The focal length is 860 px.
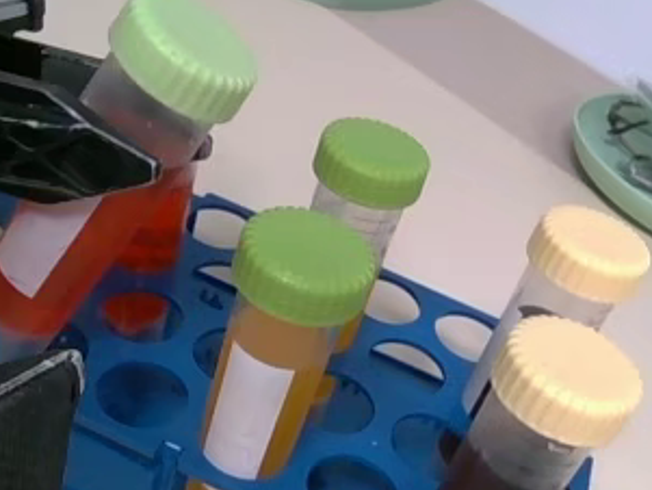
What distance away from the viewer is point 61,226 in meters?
0.223

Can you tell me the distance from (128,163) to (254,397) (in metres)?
0.068

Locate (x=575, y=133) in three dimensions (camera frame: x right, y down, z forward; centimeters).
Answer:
(16.1, -7.2, 56.9)

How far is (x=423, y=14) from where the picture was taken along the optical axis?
736 mm

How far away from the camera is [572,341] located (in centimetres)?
20.9

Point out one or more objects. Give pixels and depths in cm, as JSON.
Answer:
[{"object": "red tube", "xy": [85, 233], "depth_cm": 22.7}]

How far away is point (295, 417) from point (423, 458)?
62mm

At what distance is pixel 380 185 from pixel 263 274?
0.067 metres

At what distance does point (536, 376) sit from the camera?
0.197 metres

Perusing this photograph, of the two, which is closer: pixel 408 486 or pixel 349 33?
pixel 408 486

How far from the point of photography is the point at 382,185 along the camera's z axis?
0.258 meters

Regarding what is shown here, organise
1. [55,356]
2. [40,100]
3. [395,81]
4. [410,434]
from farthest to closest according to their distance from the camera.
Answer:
[395,81] > [410,434] > [40,100] > [55,356]

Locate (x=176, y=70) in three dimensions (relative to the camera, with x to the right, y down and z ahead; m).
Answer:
(-0.034, -0.039, 0.199)

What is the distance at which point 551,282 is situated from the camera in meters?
0.255

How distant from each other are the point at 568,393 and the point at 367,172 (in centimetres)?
9.3

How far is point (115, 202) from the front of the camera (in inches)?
8.87

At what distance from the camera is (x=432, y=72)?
64.2cm
